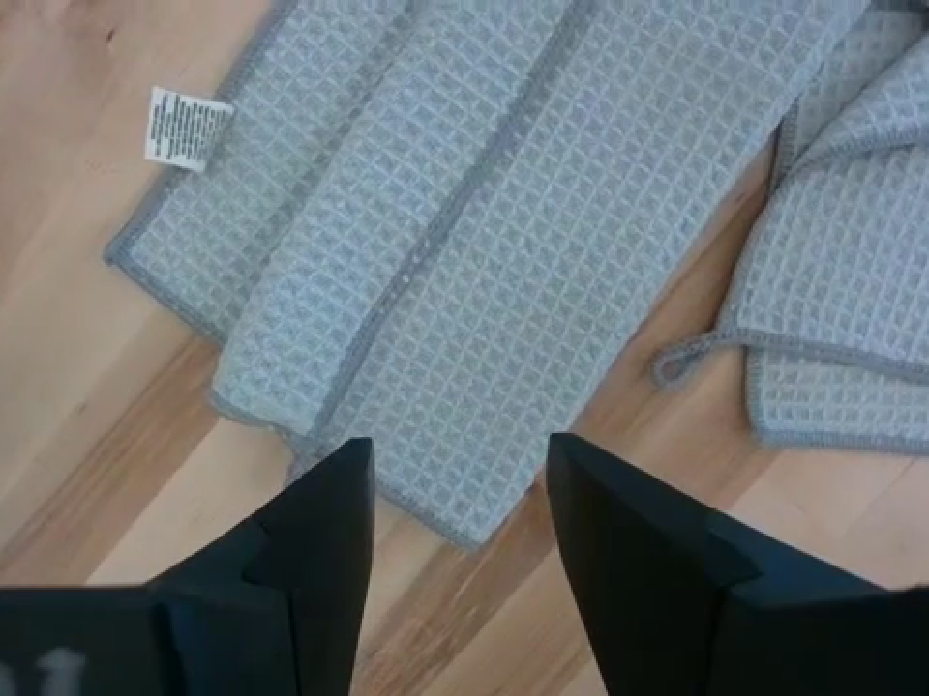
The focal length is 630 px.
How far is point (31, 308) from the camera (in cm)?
22.6
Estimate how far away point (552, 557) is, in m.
0.245
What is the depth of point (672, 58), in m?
0.220
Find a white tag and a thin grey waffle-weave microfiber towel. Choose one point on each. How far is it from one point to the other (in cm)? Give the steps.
White tag: at (190, 118), depth ~ 21.2 cm
Thin grey waffle-weave microfiber towel: at (419, 244), depth ~ 22.8 cm
Offset across the image ~ 8.8 cm
Depth offset = 22.8 - 21.2 = 1.6 cm
Total distance = sqrt(offset across the image**2 + depth offset**2) = sqrt(8.8**2 + 1.6**2) = 8.9 cm
